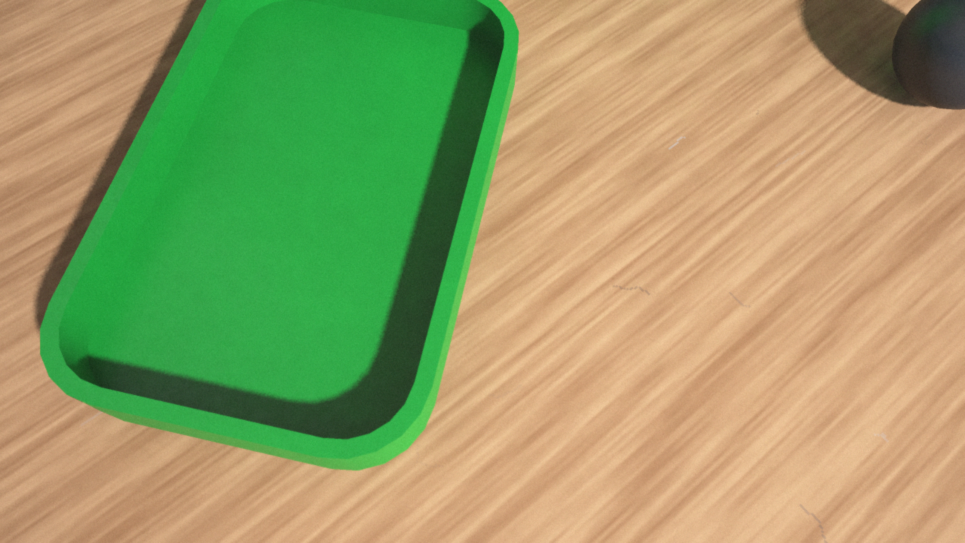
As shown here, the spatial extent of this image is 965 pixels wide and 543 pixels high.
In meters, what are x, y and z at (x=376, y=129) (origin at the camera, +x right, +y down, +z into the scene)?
(-0.036, -0.049, 0.237)

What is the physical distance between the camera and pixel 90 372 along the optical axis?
198mm

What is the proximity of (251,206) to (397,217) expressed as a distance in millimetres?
48

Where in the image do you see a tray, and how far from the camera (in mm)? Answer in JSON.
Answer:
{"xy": [292, 228], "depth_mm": 221}

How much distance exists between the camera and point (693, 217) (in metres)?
0.23

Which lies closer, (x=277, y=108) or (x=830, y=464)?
(x=830, y=464)

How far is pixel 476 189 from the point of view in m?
0.21

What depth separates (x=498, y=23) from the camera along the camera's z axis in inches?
9.46

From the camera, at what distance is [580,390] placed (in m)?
0.20

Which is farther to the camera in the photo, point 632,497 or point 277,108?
point 277,108

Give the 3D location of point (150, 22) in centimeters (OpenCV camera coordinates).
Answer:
(-12.5, -9.4, 25.9)

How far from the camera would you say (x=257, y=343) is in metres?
0.20

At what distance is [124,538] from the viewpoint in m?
0.18

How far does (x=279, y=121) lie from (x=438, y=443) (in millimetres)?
124

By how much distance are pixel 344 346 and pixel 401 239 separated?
0.04 m

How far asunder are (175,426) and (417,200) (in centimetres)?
9.8

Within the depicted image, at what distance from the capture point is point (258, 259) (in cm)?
21.6
